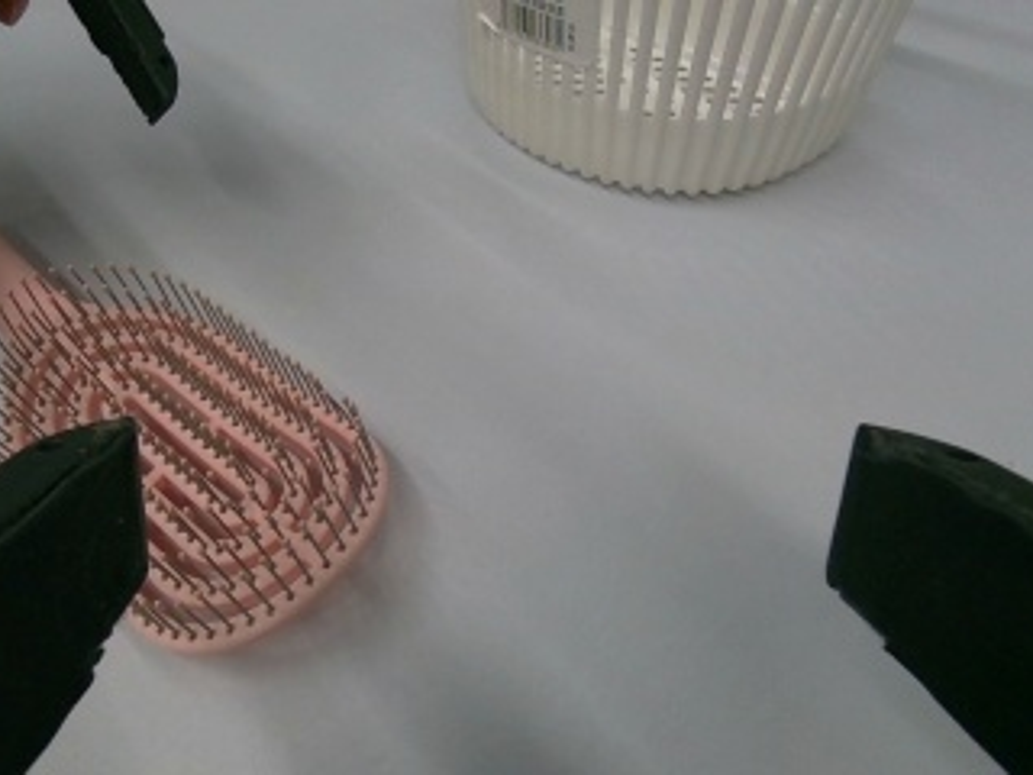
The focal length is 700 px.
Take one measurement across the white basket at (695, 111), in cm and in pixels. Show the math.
True size ≈ 12.7 cm
Edges: (476, 96), (860, 96)
Size in the image = 860 − 476 = 384 px
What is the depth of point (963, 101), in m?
0.26
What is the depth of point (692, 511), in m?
0.17
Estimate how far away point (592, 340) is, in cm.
20.3
